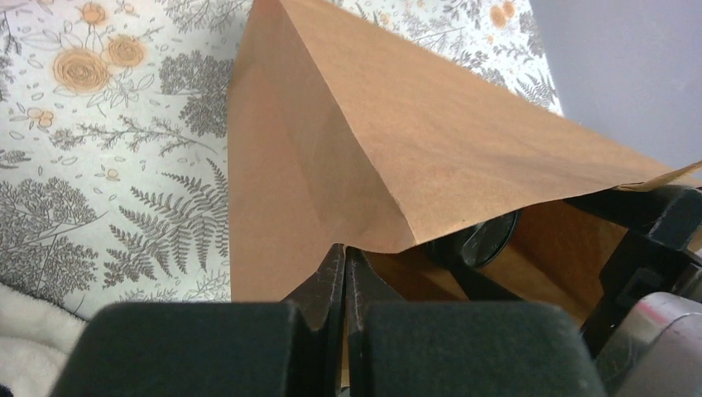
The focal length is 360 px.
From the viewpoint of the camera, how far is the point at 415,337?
3.2 centimetres

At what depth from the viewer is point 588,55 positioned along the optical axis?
0.69m

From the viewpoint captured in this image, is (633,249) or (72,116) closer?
(633,249)

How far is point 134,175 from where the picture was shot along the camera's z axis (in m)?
0.32

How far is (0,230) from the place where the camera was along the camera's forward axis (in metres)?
0.28

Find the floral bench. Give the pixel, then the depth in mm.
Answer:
(99,165), 310 mm

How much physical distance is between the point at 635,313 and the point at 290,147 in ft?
0.53

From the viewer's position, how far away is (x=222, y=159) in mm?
363

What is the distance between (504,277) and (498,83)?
17.69 inches

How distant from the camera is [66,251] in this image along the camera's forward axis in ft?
0.96

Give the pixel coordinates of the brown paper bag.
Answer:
[430,141]

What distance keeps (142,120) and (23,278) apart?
0.524ft

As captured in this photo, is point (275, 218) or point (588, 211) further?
point (275, 218)

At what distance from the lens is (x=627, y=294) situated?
16.8cm

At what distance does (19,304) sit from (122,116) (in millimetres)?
171

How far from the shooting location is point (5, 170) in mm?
280

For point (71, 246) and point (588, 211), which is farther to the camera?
point (71, 246)

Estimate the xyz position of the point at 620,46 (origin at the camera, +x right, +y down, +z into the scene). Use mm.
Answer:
(492, -286, 647)

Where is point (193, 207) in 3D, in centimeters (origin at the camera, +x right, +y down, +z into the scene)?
(-15.5, 0.5, 34.5)
